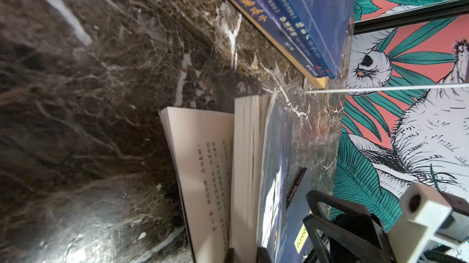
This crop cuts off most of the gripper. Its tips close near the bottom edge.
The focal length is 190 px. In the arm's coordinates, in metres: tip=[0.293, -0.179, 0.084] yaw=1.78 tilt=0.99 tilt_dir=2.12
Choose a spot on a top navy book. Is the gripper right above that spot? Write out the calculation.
Top navy book: pixel (321, 7)
Going straight down, the gripper lands at: (192, 231)
Error right in the picture ~ 0.110 m
Error up in the picture ~ 0.148 m
Picture right, in the arm's axes = (cos(yaw), sin(yaw)) = (cos(1.78), sin(1.78)) = (-0.208, 0.978)
Picture up, in the arm's axes = (-sin(yaw), cos(yaw)) = (-0.978, -0.208)
Move = error right * picture right + error up * picture up = 0.110 * (-0.208, 0.978) + 0.148 * (-0.978, -0.208) = (-0.168, 0.077) m
New position = tip + move = (0.293, -0.179) + (-0.168, 0.077) = (0.125, -0.102) m
Length of the move = sqrt((-0.168)**2 + 0.077**2) = 0.185 m
Lined up (within 0.02 m)? 0.185 >= 0.02, so no
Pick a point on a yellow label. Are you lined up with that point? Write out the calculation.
Yellow label: pixel (299, 243)
Going straight down, the gripper lands at: (192, 231)
Error right in the picture ~ 0.266 m
Error up in the picture ~ -0.170 m
Picture right, in the arm's axes = (cos(yaw), sin(yaw)) = (cos(1.78), sin(1.78)) = (-0.208, 0.978)
Picture up, in the arm's axes = (-sin(yaw), cos(yaw)) = (-0.978, -0.208)
Move = error right * picture right + error up * picture up = 0.266 * (-0.208, 0.978) + (-0.170) * (-0.978, -0.208) = (0.111, 0.296) m
New position = tip + move = (0.293, -0.179) + (0.111, 0.296) = (0.404, 0.117) m
Length of the move = sqrt(0.111**2 + 0.296**2) = 0.316 m
Lined up (within 0.02 m)? 0.316 >= 0.02, so no
